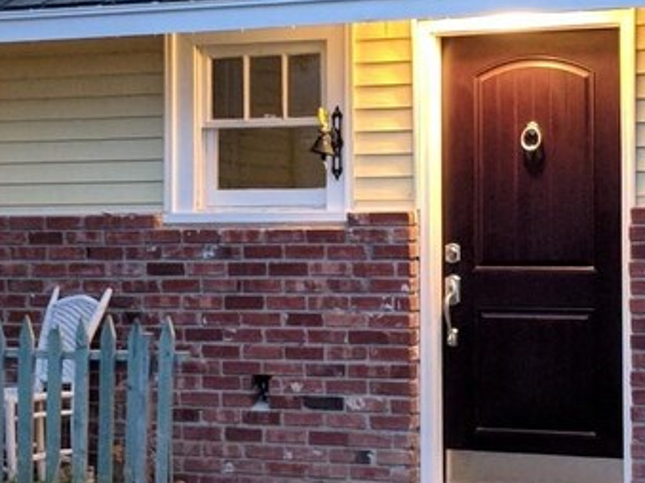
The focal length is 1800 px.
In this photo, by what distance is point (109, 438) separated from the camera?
8404 millimetres

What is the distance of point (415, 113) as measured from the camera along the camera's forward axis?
30.0ft

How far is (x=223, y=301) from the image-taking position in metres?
9.63

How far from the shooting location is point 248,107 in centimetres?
973

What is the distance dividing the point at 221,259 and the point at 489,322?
4.92ft

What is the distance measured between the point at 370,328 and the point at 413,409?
18.6 inches

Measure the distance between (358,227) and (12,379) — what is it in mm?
2345

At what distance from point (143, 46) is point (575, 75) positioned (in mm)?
2465

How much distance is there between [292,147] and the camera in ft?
31.7

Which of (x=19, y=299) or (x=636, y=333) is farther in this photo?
(x=19, y=299)

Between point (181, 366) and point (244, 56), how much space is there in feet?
5.59

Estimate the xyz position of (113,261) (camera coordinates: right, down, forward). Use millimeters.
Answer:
(-1150, 109, 9969)

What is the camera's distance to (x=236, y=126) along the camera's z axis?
9.74 m

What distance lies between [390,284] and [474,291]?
1.43 ft

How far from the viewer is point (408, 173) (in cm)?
919

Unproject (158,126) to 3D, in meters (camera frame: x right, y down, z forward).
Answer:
(-0.89, -0.63, 9.87)

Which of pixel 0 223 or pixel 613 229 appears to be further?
pixel 0 223

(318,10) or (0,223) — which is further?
(0,223)

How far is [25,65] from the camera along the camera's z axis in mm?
10306

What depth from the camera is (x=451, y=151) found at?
30.2 feet

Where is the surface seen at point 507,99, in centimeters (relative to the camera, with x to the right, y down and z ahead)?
(94, -72, 909)
